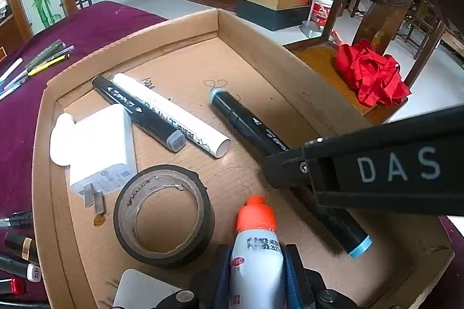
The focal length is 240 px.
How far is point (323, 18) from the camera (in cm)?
163.1
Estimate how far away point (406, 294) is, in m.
0.098
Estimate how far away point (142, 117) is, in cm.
15.4
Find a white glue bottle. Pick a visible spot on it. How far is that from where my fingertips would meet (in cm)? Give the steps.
Where the fingertips would meet: pixel (255, 251), depth ≈ 13.1 cm
White glue bottle: pixel (258, 305), depth ≈ 9.5 cm
Forward = object depth - fingertip depth = 9.5 - 13.1 = -3.6 cm
Right of the fingertips ≈ 0.1 cm
Down from the fingertips ≈ 1.6 cm
Distance = sqrt(forward^2 + right^2 + down^2) = sqrt((-3.6)^2 + 0.1^2 + 1.6^2) = 3.9 cm
